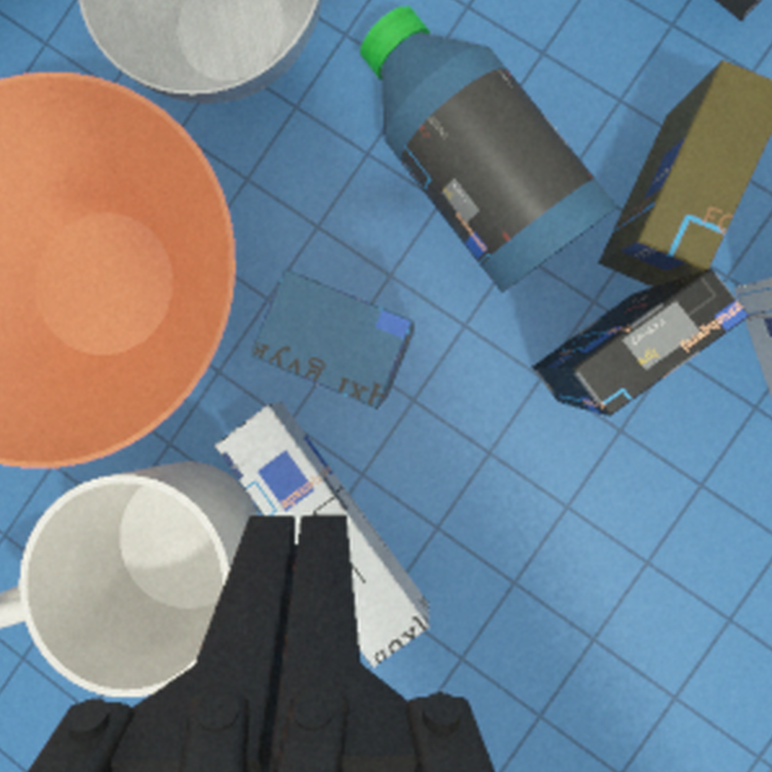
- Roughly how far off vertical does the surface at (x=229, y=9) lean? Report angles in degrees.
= 90
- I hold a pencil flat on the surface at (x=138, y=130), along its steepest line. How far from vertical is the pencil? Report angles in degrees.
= 38
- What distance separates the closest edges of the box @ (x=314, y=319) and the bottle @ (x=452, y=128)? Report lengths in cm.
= 4.0
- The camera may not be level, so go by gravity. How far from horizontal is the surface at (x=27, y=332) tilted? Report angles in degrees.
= 47
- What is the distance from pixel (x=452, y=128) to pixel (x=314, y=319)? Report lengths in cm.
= 9.7
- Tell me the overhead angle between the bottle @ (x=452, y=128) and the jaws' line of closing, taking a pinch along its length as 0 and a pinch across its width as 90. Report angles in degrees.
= 54
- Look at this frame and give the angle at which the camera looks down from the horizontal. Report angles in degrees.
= 86
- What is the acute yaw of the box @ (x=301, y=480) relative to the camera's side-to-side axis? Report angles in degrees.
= 53
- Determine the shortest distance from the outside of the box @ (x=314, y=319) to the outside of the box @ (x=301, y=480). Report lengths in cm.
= 2.2
